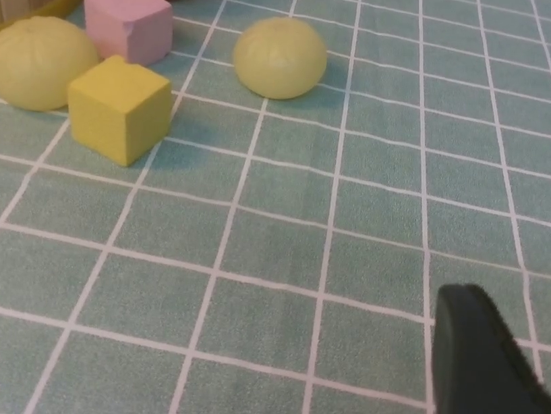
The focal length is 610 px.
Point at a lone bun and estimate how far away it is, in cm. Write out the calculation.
Location: (279, 58)
Opposite edges: (232, 58), (327, 58)
Apparent span = 327 - 232 = 95 px
Physical span ≈ 5.6 cm
Distance = focal length * physical span / apparent span = 610 * 5.6 / 95 = 36.0 cm
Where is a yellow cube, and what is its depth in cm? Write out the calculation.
Location: (118, 108)
Opposite edges: (71, 82), (167, 134)
Apparent span = sqrt((167 - 71)^2 + (134 - 82)^2) = 109 px
Physical span ≈ 5.5 cm
Distance = focal length * physical span / apparent span = 610 * 5.5 / 109 = 30.8 cm
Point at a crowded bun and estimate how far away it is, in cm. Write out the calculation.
Location: (34, 62)
Opposite edges: (6, 101), (68, 21)
Apparent span = sqrt((68 - 6)^2 + (101 - 21)^2) = 101 px
Physical span ≈ 5.4 cm
Distance = focal length * physical span / apparent span = 610 * 5.4 / 101 = 32.6 cm
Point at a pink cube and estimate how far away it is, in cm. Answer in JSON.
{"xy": [130, 20], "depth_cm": 34.2}
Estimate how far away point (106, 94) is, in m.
0.291
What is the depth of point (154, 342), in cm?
24.3
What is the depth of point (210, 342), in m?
0.246
